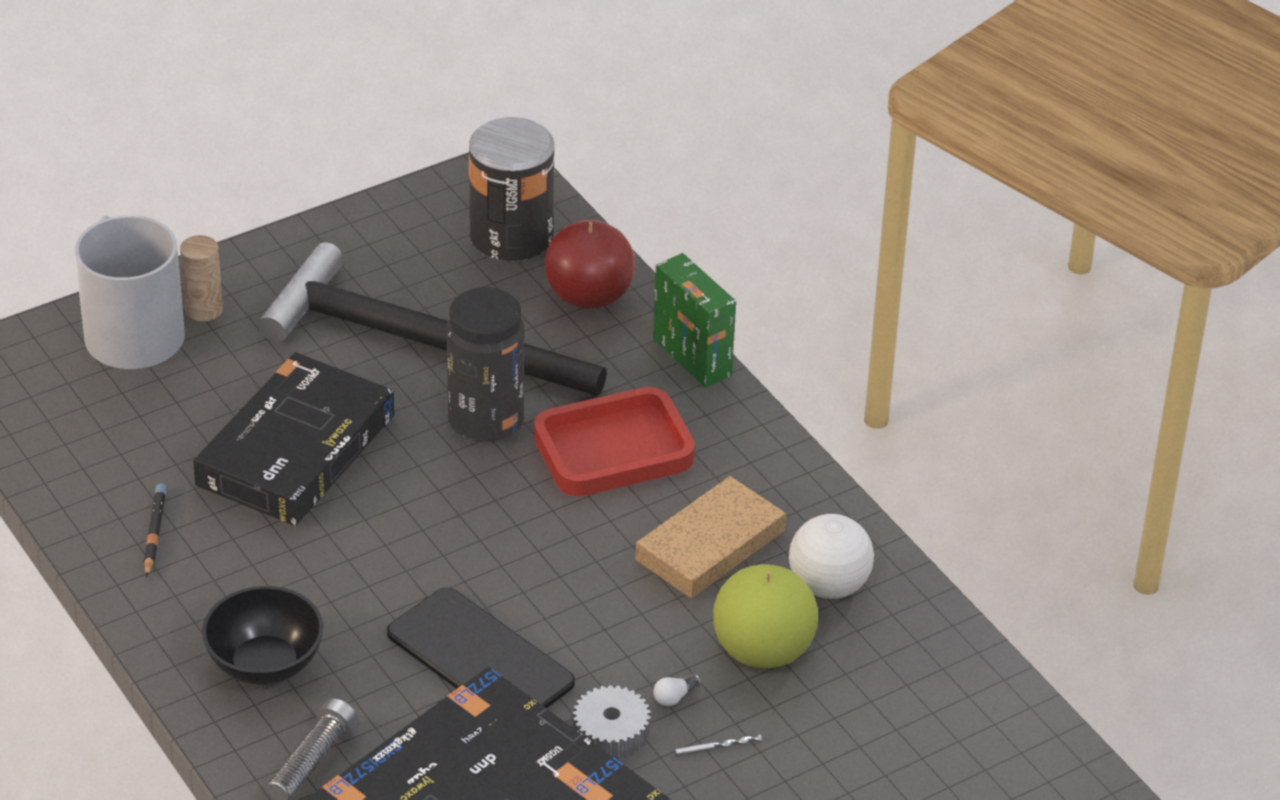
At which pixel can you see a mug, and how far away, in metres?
(130, 291), 2.860 metres

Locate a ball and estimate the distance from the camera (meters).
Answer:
[832,555], 2.688 meters

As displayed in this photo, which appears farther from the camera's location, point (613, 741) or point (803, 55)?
point (803, 55)

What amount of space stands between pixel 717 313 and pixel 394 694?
17.65 inches

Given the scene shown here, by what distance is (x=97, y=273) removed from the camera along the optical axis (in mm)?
2856

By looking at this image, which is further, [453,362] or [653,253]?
[653,253]

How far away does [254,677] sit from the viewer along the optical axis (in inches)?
102.95

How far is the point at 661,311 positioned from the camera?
2.928 metres

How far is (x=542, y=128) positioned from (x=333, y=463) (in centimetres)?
38.4

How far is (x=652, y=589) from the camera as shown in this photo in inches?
107.75

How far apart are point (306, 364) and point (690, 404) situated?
32.3cm

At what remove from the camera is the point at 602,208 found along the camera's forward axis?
13.751 feet

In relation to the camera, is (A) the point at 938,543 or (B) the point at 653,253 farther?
(B) the point at 653,253

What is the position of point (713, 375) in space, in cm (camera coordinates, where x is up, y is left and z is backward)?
(2.1, -6.2, -291.2)

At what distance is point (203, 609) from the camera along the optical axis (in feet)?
8.886

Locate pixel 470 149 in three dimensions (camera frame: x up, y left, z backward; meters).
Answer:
(0.216, 0.146, -2.979)

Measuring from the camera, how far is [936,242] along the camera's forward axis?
415.8 cm

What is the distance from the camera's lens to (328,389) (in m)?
2.858

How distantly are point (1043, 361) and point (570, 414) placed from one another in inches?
49.24
